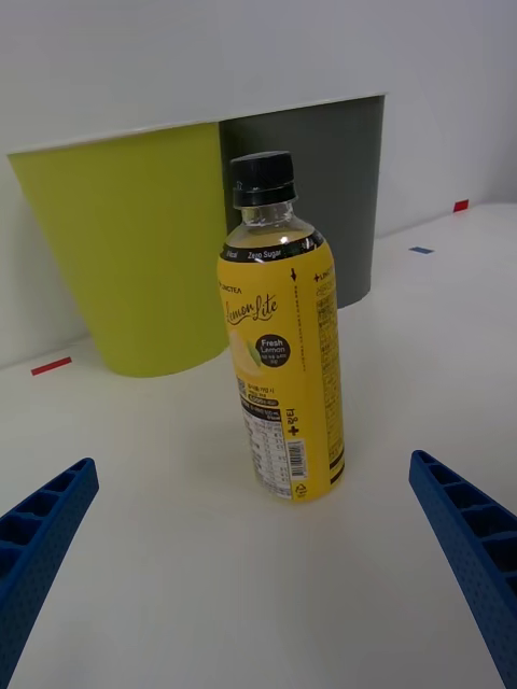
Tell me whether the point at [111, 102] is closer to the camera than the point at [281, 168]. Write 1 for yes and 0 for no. 0
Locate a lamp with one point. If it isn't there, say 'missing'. missing
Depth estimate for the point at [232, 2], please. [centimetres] The depth is 51.3 centimeters.
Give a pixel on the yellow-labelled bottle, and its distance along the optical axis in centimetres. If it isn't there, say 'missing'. [282, 356], 22.0 centimeters
